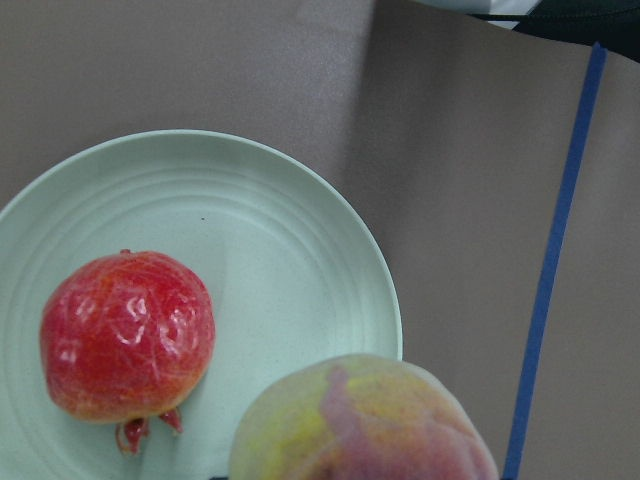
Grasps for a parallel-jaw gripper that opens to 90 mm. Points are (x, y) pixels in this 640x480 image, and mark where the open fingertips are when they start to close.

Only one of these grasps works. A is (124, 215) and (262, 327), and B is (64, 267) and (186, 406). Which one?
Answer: B

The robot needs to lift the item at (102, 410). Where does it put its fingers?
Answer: [[61, 270], [191, 402]]

